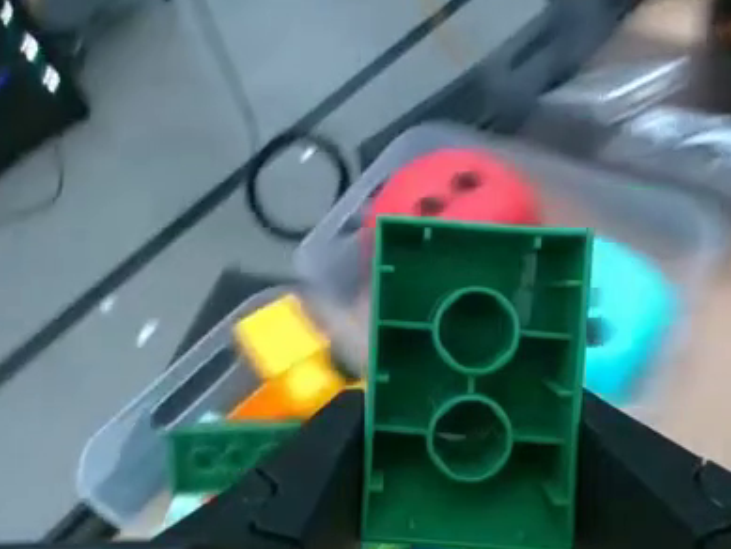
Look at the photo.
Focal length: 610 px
Tell me the distance from the viewpoint to the green brick @ (468, 388). [cm]

about 9.2 centimetres

Please report the distance between the lens and the spot at (106, 27). [cm]

about 264.0 centimetres

Does the spot at (10, 188) fall at a range of less than 300 centimetres from the camera? Write 1 for yes and 0 for no.

1

Pick the nearer of the spot at (641, 226) and the spot at (718, 119).

the spot at (641, 226)

Report the point-to-point distance between the spot at (119, 138) and the green brick @ (468, 388). [cm]

about 224.1 centimetres

